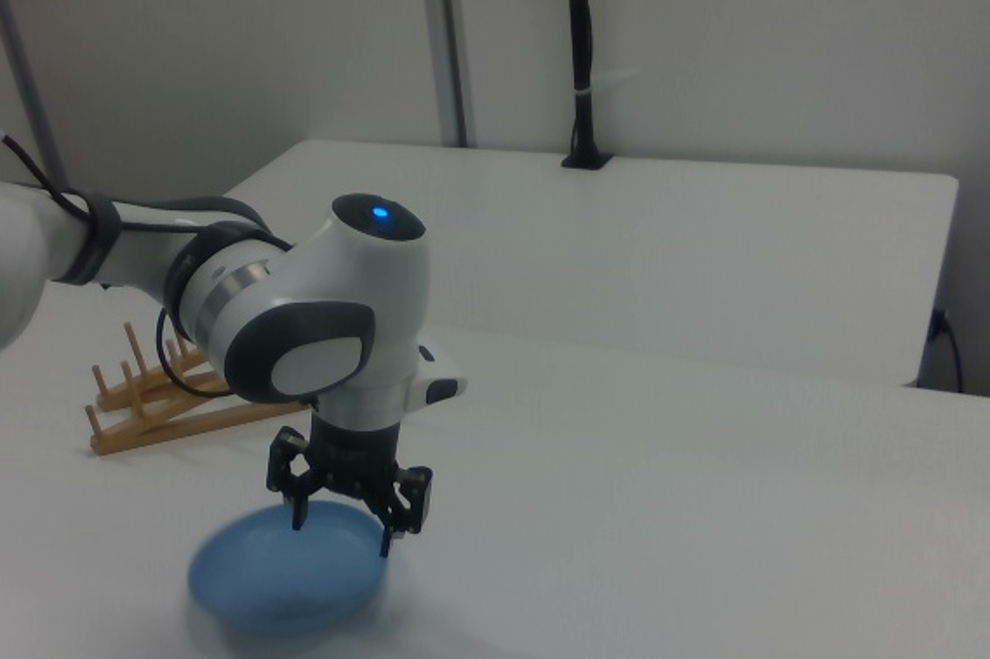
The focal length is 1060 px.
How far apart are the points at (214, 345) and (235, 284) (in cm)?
4.4
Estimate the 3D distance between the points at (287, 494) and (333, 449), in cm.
10.8
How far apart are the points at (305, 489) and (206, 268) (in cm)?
25.9
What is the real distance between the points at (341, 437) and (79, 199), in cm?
27.4
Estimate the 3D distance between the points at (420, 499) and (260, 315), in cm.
26.5
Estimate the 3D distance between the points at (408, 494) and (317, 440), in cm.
9.6
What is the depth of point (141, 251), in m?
0.751
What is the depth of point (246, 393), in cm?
73.6
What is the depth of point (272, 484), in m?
0.941
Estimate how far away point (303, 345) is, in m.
0.714
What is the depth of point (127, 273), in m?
0.756
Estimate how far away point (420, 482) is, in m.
0.897
